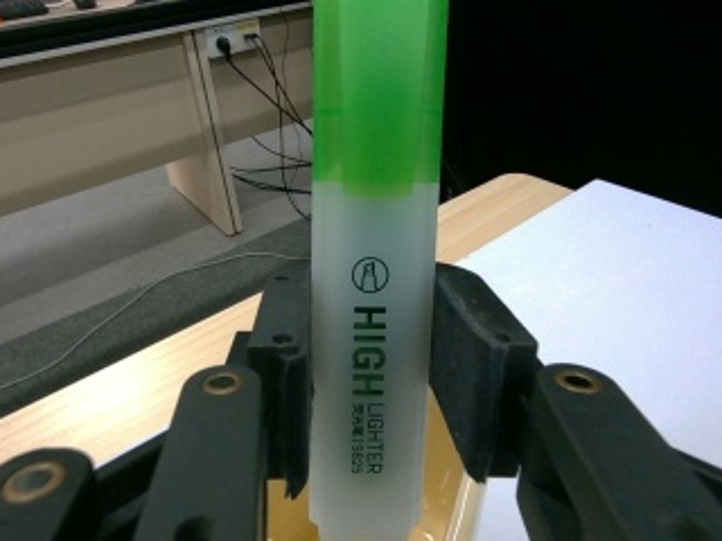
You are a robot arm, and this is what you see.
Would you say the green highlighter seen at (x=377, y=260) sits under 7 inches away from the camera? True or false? true
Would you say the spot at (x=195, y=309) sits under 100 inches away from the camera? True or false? true
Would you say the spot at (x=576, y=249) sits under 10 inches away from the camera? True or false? false
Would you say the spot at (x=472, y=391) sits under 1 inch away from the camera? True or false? false
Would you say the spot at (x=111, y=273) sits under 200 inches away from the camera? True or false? true
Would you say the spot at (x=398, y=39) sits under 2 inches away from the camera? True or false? false
